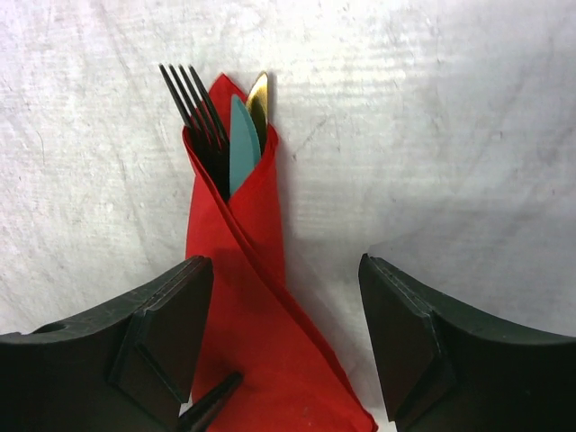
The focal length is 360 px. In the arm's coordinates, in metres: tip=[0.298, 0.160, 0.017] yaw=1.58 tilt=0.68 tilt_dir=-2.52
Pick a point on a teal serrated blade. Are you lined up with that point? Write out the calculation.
Teal serrated blade: pixel (245, 144)
Where the gripper would land if lowered vertically: (294, 245)
Gap right in the image ≈ -0.017 m
Gap up in the image ≈ 0.046 m
Image right, in the arm's axes = (cos(yaw), sin(yaw)) = (cos(1.58), sin(1.58)) = (-0.009, 1.000)
Image up, in the arm's axes = (-sin(yaw), cos(yaw)) = (-1.000, -0.009)
Move = gap right × image right + gap up × image up = -0.017 × (-0.009, 1.000) + 0.046 × (-1.000, -0.009) = (-0.046, -0.017) m
Target = tip + move = (0.298, 0.160) + (-0.046, -0.017) = (0.252, 0.143) m
Distance to move = √((-0.046)² + (-0.017)²) = 0.049 m
Lined up (within 0.02 m)? 0.049 ≥ 0.02, so no
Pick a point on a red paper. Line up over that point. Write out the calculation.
Red paper: pixel (261, 337)
Where the gripper would land if lowered vertically: (294, 245)
Gap right in the image ≈ -0.008 m
Gap up in the image ≈ -0.042 m
Image right, in the arm's axes = (cos(yaw), sin(yaw)) = (cos(1.58), sin(1.58)) = (-0.009, 1.000)
Image up, in the arm's axes = (-sin(yaw), cos(yaw)) = (-1.000, -0.009)
Move = gap right × image right + gap up × image up = -0.008 × (-0.009, 1.000) + (-0.042) × (-1.000, -0.009) = (0.042, -0.008) m
Target = tip + move = (0.298, 0.160) + (0.042, -0.008) = (0.340, 0.152) m
Distance to move = √(0.042² + (-0.008)²) = 0.043 m
Lined up before moving (within 0.02 m)? 0.043 ≥ 0.02, so no
